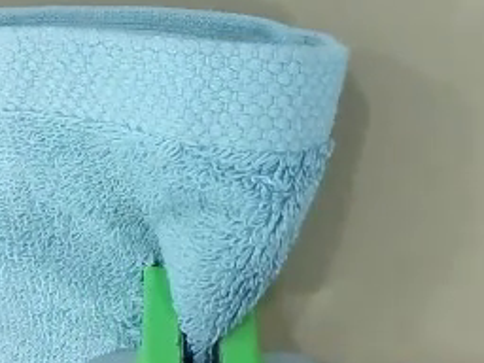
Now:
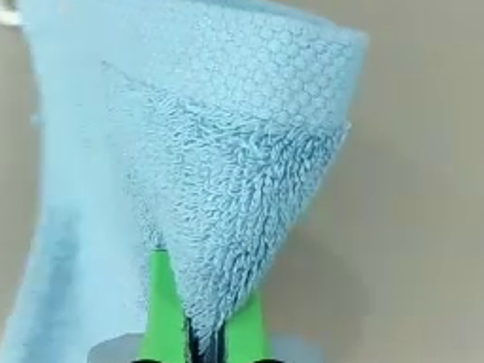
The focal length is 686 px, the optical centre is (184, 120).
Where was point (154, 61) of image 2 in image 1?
moved
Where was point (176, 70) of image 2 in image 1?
moved
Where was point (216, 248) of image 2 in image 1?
moved
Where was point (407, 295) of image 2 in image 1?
out of view
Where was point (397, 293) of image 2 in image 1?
out of view
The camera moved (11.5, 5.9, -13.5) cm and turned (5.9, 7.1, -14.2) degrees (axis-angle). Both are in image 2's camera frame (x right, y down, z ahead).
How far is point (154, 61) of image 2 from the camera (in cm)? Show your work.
Same point in image 1: it moved, so can't triangulate
Depth ~ 13.5 cm
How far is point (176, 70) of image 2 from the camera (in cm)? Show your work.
Same point in image 1: it moved, so can't triangulate
Depth ~ 13.3 cm
